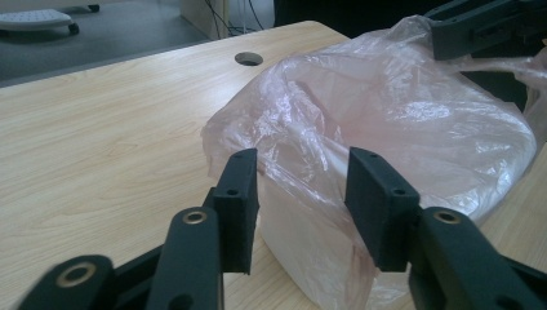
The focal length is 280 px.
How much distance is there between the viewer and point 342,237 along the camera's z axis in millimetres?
105

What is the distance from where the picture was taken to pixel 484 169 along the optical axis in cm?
12.3

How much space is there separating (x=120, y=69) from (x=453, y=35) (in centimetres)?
42.3

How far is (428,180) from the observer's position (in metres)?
0.123

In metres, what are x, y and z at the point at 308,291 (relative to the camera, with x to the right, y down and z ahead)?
(0.027, 0.103, 0.210)

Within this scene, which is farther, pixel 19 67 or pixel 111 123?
pixel 19 67

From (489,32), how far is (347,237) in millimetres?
168

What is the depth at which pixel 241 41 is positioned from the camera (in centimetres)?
52.6

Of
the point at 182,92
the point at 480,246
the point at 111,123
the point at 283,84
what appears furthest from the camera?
the point at 182,92

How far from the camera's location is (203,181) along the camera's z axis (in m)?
0.292

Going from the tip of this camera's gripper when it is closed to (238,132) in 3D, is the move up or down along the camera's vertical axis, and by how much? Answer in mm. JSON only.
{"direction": "up", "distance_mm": 19}

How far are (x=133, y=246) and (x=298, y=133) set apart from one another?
0.616ft

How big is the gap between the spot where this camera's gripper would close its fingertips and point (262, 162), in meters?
0.024

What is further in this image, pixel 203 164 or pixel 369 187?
pixel 203 164

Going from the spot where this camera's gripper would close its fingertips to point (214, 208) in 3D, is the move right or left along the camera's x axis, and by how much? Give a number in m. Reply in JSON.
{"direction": "left", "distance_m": 0.026}

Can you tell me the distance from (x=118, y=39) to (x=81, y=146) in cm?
161.7

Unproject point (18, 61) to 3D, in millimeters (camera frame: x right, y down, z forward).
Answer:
(-1241, -455, 1355)

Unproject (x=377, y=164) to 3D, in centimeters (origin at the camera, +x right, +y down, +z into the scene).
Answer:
(3.3, 0.3, 8.7)

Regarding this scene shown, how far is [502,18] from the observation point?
0.170 m

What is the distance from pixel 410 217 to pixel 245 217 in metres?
0.043

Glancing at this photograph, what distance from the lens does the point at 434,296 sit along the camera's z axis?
6.2cm

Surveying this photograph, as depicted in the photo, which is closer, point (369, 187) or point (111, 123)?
point (369, 187)

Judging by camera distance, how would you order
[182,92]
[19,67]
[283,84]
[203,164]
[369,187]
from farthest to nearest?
1. [19,67]
2. [182,92]
3. [203,164]
4. [283,84]
5. [369,187]

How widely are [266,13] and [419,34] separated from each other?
5.817 feet

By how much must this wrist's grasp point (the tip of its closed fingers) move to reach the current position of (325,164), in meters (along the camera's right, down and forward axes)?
(0.012, -0.002, 0.008)

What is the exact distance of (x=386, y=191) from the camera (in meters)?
0.073

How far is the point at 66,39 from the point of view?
1.542 meters
